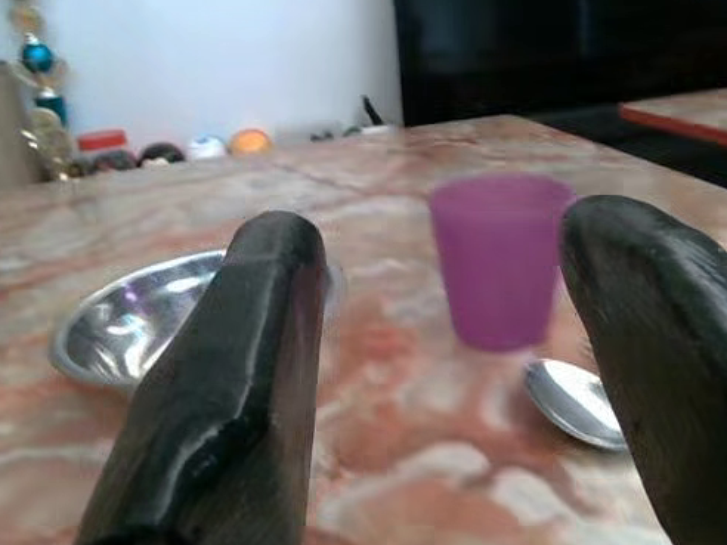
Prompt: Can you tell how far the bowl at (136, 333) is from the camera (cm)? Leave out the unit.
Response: 32.4

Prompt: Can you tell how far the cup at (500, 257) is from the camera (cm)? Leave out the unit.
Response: 28.3

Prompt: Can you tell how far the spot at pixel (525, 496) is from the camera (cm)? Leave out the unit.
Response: 22.6

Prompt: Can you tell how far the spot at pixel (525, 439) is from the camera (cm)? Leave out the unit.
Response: 25.6

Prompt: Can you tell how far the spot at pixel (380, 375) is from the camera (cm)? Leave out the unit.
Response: 31.4

